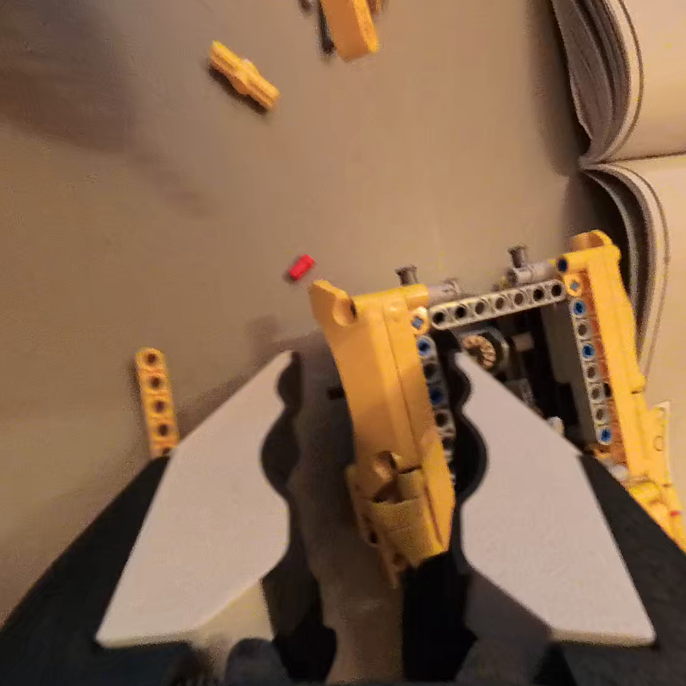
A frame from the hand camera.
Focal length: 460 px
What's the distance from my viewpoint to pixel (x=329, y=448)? approximately 17.9 cm
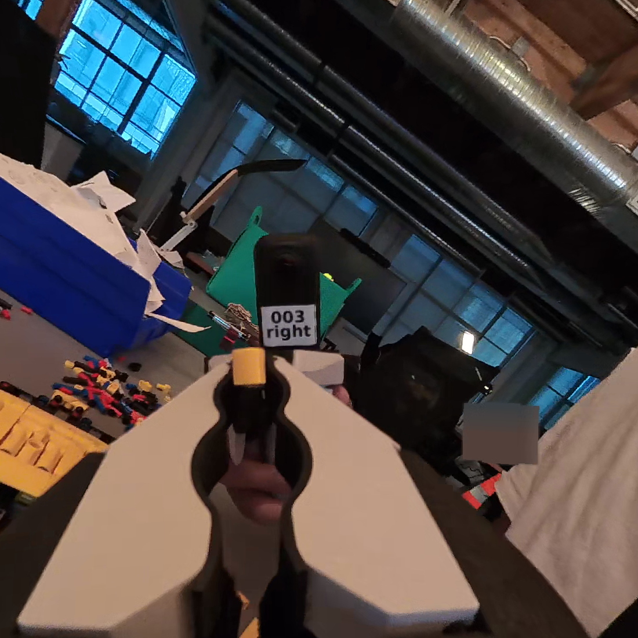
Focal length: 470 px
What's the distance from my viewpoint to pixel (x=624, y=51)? approximately 395.9 cm
